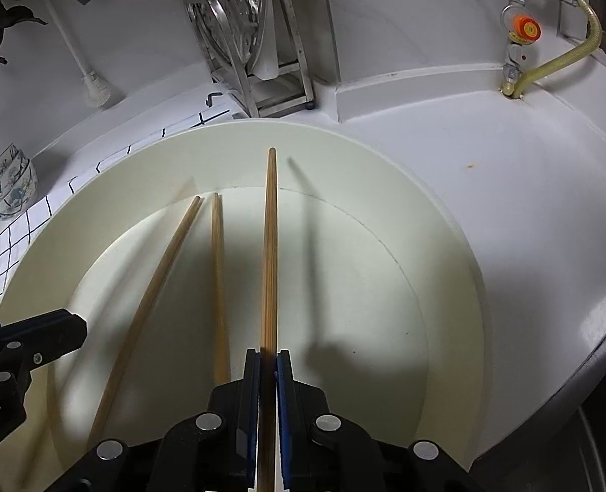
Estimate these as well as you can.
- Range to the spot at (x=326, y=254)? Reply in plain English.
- Looks like 195 millimeters.
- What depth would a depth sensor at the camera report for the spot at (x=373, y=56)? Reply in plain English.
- Looks like 295 millimeters.
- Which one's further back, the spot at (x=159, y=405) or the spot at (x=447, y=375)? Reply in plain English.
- The spot at (x=159, y=405).
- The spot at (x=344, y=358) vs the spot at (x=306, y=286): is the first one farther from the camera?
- no
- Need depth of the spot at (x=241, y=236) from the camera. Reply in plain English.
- 212 millimeters or so.
